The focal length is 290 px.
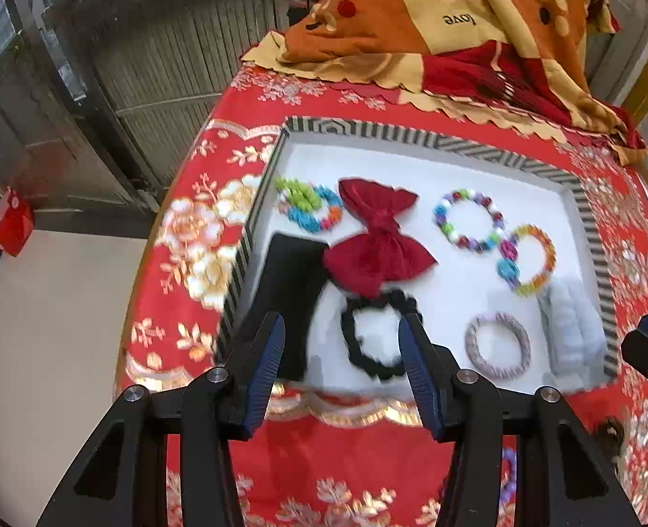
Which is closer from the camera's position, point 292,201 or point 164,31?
point 292,201

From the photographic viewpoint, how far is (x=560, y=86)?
0.29m

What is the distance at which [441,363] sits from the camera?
0.09m

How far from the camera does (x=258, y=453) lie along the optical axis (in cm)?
17.5

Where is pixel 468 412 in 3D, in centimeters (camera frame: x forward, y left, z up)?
(6.4, -3.8, -4.0)

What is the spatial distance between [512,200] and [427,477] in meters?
0.27

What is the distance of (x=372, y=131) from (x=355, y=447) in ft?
0.88

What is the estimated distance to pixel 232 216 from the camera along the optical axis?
0.25m

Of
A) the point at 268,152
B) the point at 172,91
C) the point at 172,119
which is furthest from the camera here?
the point at 172,119

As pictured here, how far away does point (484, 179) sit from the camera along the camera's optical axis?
261 millimetres

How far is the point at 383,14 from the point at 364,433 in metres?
0.49

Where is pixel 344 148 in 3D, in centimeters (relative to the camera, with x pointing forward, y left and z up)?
(27.8, -1.9, 11.6)

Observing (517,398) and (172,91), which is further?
(172,91)

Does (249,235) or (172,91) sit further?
(172,91)

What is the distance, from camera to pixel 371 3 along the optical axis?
290 mm

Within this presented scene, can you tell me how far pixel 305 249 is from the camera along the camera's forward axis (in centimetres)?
20.7

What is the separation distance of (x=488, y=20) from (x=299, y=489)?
0.62 meters

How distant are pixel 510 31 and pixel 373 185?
15.11 inches

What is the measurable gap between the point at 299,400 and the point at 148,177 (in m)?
1.20

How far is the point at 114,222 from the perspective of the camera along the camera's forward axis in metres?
1.21

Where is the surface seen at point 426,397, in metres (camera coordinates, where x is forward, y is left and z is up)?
(0.080, -0.031, -0.042)

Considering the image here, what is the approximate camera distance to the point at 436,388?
75mm

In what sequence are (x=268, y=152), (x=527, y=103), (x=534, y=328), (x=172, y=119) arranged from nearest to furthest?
(x=534, y=328) < (x=268, y=152) < (x=527, y=103) < (x=172, y=119)
